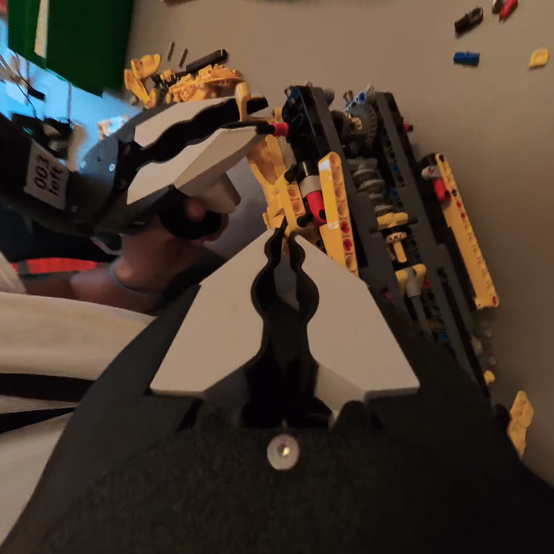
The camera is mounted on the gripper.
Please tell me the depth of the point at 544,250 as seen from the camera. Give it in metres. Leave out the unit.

0.164

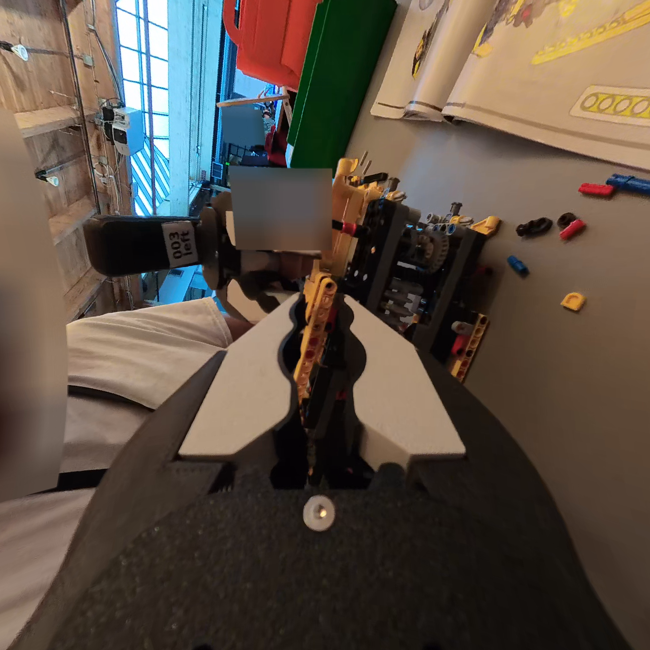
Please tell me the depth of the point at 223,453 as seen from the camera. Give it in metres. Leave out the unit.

0.063

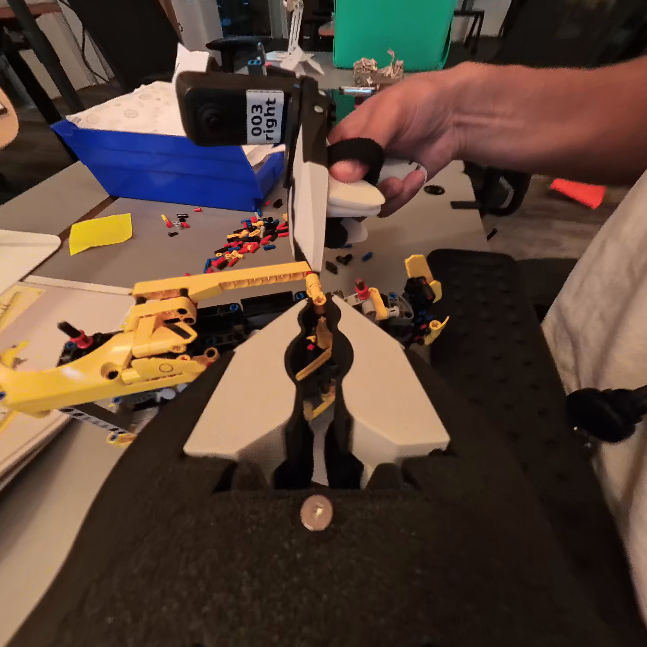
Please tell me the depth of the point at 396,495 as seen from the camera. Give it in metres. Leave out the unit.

0.052

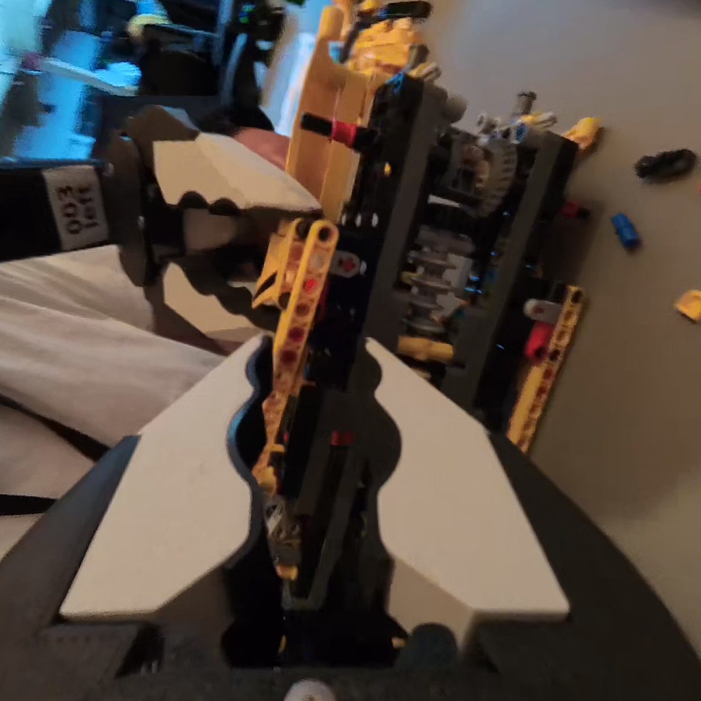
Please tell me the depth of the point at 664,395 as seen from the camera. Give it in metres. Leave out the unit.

0.163

